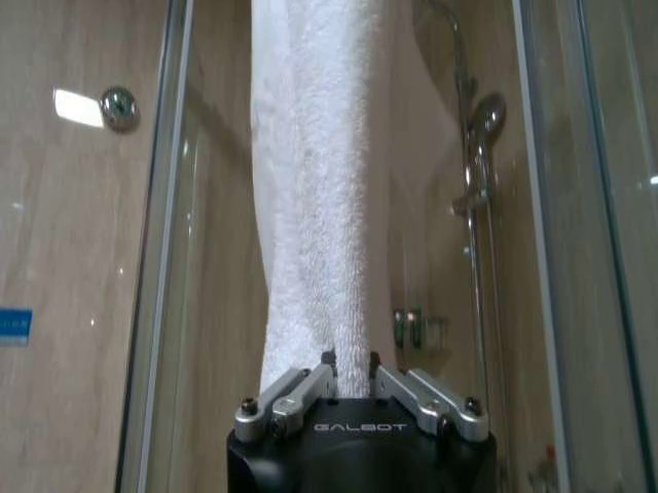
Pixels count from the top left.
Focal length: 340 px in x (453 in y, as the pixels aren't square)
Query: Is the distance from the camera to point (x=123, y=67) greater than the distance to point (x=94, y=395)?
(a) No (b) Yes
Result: b
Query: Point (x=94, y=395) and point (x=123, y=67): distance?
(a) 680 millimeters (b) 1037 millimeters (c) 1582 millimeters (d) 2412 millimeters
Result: a
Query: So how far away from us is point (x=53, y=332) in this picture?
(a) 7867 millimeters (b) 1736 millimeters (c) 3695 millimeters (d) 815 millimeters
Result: d
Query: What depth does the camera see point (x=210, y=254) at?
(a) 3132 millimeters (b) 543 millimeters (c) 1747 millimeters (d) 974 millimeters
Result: d
